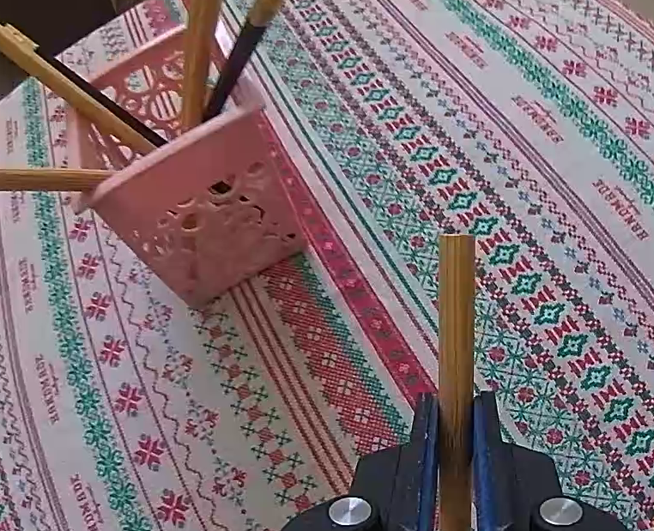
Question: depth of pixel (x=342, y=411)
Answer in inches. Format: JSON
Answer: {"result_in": 8.9}

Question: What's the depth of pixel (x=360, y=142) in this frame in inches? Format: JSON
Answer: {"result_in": 11.3}

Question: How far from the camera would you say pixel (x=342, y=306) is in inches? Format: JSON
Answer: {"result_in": 9.7}

